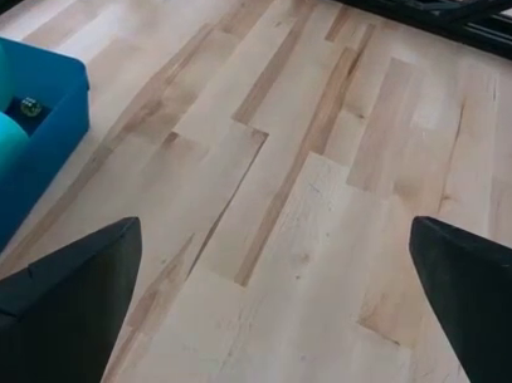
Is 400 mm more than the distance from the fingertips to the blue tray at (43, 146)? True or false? true
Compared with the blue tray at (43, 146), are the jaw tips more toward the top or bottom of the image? bottom
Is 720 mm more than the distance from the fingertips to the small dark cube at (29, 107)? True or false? true
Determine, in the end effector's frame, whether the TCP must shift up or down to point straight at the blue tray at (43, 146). down
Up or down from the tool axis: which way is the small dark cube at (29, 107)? down
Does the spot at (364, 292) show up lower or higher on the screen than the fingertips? lower
